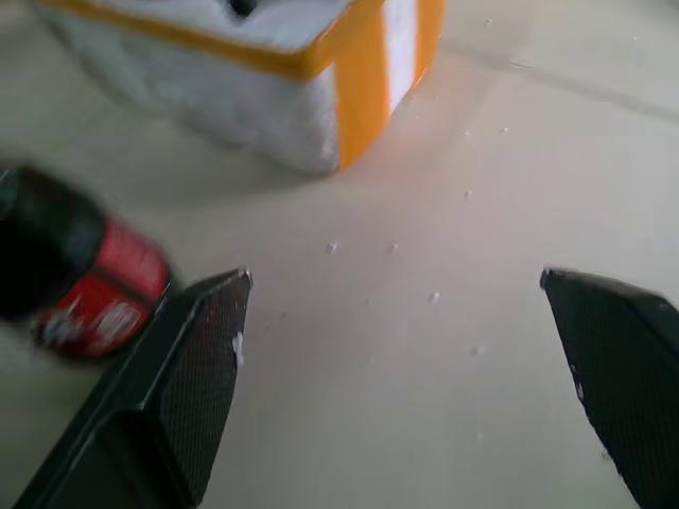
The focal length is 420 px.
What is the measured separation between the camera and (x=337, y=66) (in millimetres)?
197

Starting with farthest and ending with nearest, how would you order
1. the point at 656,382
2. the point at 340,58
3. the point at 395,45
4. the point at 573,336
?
the point at 395,45 → the point at 340,58 → the point at 573,336 → the point at 656,382

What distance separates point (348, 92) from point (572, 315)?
167 mm

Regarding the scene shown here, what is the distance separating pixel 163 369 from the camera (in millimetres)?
60

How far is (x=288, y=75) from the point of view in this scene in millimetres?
184

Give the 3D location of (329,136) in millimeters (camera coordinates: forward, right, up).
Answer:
(230, -3, 64)

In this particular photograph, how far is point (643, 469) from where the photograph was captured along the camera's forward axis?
2.62 inches

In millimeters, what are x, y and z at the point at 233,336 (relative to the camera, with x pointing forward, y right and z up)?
(88, -21, -18)

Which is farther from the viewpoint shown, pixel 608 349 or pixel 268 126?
pixel 268 126

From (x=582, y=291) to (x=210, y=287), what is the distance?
76 mm

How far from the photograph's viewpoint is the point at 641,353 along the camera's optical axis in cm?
6.8

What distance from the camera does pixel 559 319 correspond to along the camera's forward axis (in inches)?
3.76

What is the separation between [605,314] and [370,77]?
19.2cm

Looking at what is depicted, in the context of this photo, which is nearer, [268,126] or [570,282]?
[570,282]

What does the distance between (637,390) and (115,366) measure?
83 mm

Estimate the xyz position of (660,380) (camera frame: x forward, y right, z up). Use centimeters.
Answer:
(6.6, 5.2, -2.0)

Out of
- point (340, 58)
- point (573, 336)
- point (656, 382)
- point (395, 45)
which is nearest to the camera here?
point (656, 382)

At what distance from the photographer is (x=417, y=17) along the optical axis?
0.827 ft

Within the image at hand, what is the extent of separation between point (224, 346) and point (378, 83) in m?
0.205

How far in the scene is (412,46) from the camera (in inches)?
10.31

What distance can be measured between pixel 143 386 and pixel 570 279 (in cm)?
8.7

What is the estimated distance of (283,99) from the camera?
20.3cm

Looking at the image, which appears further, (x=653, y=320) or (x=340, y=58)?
(x=340, y=58)
